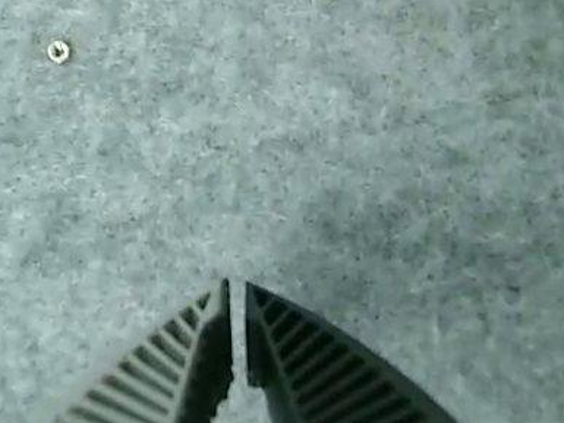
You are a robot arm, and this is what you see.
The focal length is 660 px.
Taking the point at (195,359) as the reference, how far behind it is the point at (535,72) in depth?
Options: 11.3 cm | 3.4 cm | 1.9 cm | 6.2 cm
6.2 cm
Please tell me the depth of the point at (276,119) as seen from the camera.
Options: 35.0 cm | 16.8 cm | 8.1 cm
16.8 cm
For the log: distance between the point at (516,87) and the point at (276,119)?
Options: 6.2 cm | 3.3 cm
6.2 cm
